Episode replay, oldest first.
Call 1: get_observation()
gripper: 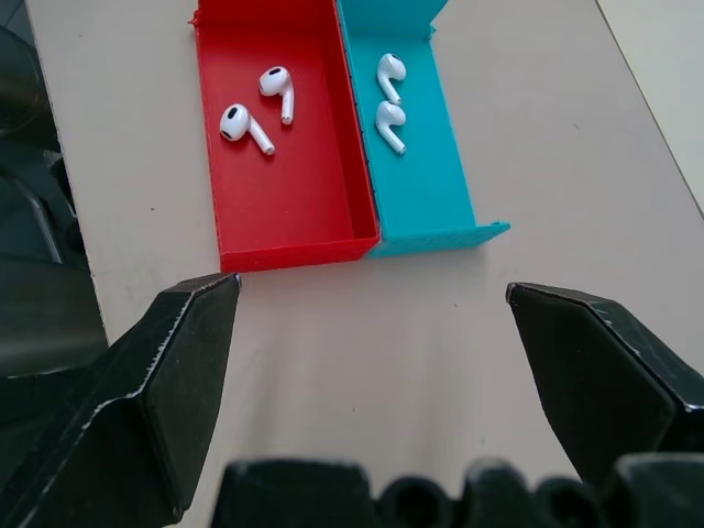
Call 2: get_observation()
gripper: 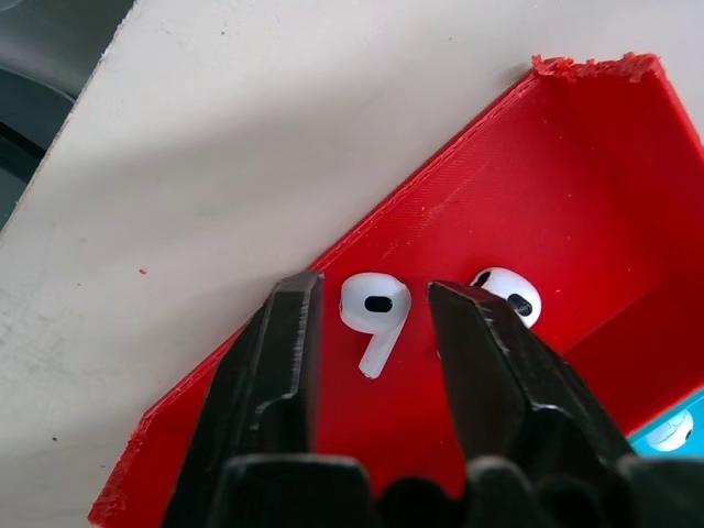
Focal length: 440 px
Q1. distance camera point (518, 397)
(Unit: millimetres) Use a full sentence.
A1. Point (518, 397) is at a depth of 62 mm.

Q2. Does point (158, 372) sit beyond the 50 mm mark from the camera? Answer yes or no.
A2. Yes

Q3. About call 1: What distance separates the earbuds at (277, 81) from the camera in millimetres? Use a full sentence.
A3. The estimated depth of the earbuds at (277, 81) from the camera is 233 mm.

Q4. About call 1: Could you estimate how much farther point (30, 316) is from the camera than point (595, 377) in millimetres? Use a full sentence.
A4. From the viewpoint, point (30, 316) is farther than point (595, 377) by approximately 250 mm.

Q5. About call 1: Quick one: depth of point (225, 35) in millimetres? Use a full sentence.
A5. Along the camera's viewing axis, point (225, 35) is 246 mm out.

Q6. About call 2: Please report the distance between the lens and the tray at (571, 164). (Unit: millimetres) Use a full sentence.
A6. Along the camera's viewing axis, the tray at (571, 164) is 104 mm out.

